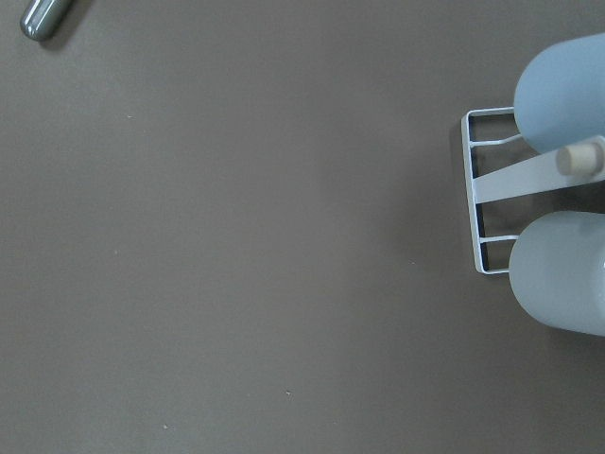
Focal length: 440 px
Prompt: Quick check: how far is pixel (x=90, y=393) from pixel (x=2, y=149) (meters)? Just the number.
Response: 0.210

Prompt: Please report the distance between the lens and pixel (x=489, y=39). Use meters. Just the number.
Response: 0.347

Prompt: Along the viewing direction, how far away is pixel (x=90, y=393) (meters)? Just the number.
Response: 0.351

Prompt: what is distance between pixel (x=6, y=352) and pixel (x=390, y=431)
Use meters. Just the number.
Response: 0.315

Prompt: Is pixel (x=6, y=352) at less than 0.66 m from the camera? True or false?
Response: true

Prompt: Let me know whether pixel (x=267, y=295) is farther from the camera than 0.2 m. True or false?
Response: true

